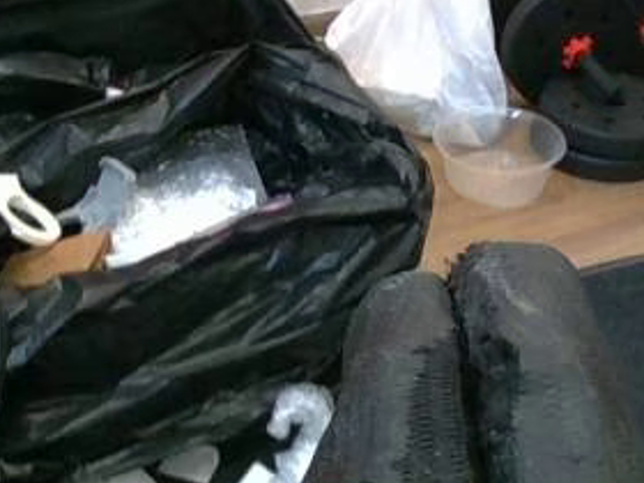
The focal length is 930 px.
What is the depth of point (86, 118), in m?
0.88
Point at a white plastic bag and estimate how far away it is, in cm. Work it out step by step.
Position in the image: (412, 37)
Opposite edges: (336, 19), (487, 3)
Apparent size = sqrt((487 - 336)^2 + (19 - 3)^2) = 152 px
Real size: about 20.8 cm
Distance = focal length * real size / apparent size = 930 * 20.8 / 152 = 127.3 cm
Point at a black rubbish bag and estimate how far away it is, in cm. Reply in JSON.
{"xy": [5, 389], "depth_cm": 66.5}
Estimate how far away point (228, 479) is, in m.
0.77
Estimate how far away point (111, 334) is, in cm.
70.2
